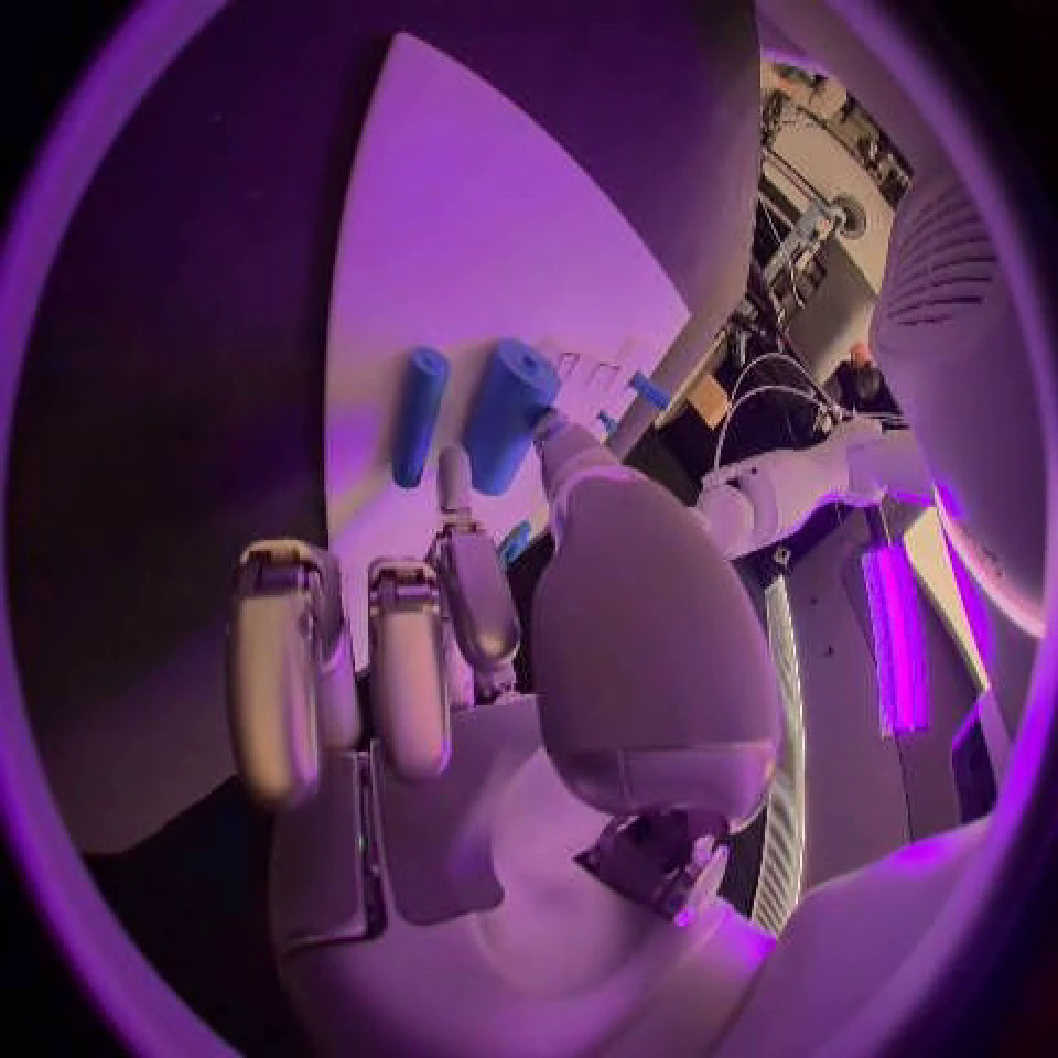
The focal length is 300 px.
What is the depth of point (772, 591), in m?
2.71
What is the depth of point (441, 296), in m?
0.09
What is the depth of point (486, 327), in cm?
11.2
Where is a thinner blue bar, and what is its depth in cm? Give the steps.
Position in the image: (419, 411)
Edge pixels: (400, 485), (432, 350)
Size in the image = √((432 − 400)² + (485 − 350)²) = 139 px
Actual size ≈ 4.7 cm
Depth = focal length × actual size / size in the image = 300 × 4.7 / 139 = 10.1 cm
